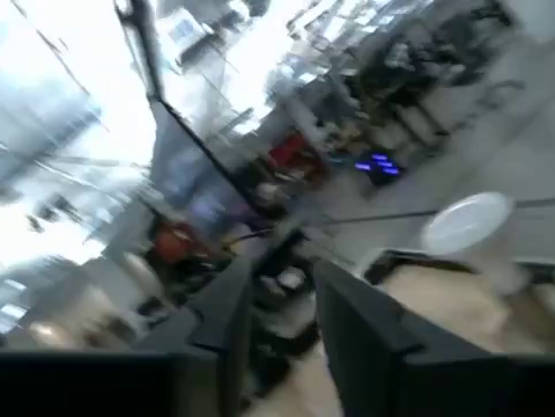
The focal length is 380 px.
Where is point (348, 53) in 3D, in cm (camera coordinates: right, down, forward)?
(85.3, -187.8, 463.3)

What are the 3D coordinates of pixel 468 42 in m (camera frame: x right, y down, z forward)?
(2.336, -2.038, 4.766)

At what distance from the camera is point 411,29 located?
4665 mm

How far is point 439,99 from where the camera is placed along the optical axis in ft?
15.79

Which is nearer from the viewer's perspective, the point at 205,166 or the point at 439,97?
the point at 205,166

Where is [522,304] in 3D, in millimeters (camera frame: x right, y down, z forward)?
(253, 99, 407)

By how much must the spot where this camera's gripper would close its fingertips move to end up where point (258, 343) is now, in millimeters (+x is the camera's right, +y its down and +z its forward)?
(-43, 257, 656)

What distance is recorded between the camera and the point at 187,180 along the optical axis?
1260 mm

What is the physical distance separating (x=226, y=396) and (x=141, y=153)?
4204mm

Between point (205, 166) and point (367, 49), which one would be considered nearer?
point (205, 166)

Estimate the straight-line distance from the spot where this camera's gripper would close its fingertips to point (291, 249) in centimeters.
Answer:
115.5

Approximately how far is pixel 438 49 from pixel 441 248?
5.08 metres

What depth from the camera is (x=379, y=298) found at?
80 mm

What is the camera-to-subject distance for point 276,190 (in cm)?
487.7

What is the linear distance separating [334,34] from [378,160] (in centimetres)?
160.4

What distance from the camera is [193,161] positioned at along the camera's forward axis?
3.654 feet

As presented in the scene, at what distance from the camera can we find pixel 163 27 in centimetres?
313.0

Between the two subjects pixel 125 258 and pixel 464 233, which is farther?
pixel 125 258

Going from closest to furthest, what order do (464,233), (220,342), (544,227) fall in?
1. (220,342)
2. (464,233)
3. (544,227)

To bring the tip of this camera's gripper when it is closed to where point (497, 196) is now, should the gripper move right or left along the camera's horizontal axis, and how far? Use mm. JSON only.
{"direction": "right", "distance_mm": 219}

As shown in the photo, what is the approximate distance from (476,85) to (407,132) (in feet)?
3.27

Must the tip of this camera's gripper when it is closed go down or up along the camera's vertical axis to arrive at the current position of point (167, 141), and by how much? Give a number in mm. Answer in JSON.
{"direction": "up", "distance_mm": 229}

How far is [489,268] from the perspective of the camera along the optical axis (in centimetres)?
39.8

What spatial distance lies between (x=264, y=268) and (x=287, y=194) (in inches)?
145.75

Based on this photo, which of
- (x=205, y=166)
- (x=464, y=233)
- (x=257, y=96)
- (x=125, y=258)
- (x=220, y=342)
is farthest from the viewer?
(x=257, y=96)

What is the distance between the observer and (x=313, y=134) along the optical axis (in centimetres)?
482.9

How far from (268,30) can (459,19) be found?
2359mm
